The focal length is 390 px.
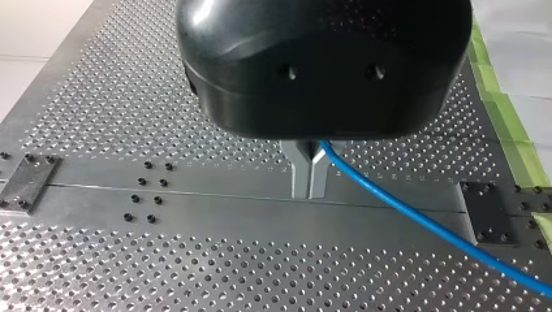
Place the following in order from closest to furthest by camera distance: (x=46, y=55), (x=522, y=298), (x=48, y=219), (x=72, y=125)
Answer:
1. (x=522, y=298)
2. (x=48, y=219)
3. (x=72, y=125)
4. (x=46, y=55)

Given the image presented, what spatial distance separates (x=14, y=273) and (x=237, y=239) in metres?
0.26

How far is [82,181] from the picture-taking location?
1.816 feet

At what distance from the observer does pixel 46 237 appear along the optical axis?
496 mm

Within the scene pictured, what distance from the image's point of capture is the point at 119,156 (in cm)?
58.6

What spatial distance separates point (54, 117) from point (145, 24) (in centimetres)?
30.2

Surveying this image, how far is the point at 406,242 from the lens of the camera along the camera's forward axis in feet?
1.65

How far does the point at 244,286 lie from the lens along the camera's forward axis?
1.505 ft

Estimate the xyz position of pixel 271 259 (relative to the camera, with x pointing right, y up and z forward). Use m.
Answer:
(-0.011, -0.112, 0.486)

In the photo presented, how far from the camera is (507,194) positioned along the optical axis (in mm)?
556

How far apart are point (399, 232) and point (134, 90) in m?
0.49

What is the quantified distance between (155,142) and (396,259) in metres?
0.39

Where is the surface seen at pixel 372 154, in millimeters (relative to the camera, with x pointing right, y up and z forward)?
(141, 22, 602)

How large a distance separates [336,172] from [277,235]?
0.14 meters

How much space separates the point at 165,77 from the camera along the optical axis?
2.341ft

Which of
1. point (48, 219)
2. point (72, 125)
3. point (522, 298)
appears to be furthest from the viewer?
point (72, 125)

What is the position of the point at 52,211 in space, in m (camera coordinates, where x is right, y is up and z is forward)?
(-0.299, -0.056, 0.521)

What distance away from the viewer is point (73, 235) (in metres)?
0.50

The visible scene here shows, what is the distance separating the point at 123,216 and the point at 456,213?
0.44m

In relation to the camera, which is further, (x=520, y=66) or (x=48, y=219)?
(x=520, y=66)

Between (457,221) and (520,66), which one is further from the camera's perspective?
(520,66)

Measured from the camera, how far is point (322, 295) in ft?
1.50

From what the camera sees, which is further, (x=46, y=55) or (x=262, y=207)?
(x=46, y=55)
